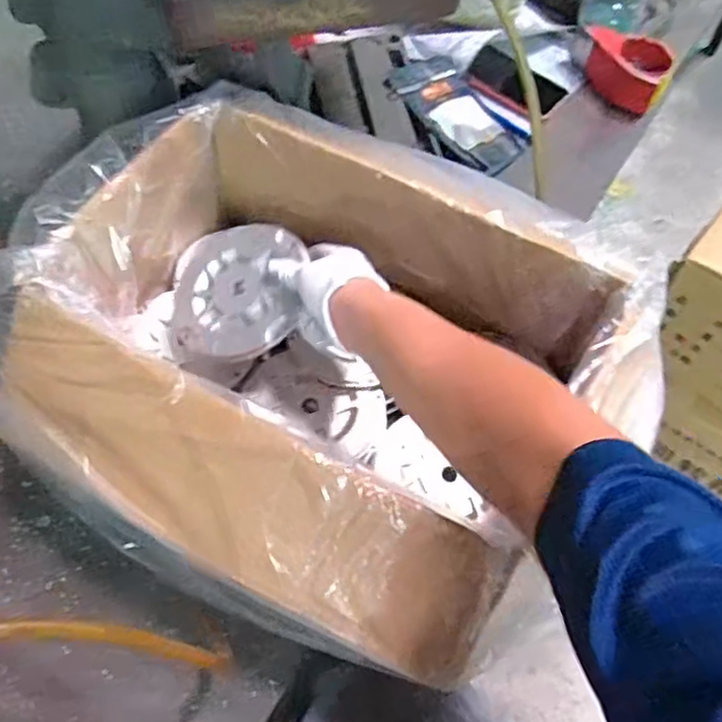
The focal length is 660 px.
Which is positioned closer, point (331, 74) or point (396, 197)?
point (396, 197)

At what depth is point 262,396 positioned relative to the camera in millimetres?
640

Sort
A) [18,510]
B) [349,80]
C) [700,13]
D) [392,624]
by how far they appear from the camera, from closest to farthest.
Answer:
1. [392,624]
2. [18,510]
3. [349,80]
4. [700,13]

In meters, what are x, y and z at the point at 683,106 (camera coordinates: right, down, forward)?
(0.916, -0.719, 1.897)

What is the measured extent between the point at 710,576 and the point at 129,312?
21.63 inches

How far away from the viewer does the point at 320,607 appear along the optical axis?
0.472 metres

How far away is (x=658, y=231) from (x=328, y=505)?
148.6 cm

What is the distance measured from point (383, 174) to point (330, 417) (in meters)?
0.227

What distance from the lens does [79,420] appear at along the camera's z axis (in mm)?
513

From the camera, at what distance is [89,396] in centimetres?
50.8

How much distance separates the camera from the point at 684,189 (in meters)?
1.894

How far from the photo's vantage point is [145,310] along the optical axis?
0.689 metres

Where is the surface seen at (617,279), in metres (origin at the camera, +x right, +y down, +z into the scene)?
(0.212, -0.067, 0.548)

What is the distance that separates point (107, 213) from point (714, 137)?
1824 millimetres

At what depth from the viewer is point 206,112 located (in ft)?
2.052

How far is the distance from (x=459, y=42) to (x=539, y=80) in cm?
12.4

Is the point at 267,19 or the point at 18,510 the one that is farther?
the point at 18,510

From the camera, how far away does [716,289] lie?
841 mm

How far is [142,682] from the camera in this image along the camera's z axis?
572 millimetres

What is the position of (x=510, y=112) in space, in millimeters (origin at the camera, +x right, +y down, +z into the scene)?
(202, -335, 911)

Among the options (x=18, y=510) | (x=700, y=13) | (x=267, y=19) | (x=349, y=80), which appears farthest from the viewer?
(x=700, y=13)

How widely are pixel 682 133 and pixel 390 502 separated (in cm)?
186.0

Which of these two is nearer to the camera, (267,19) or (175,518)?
(175,518)
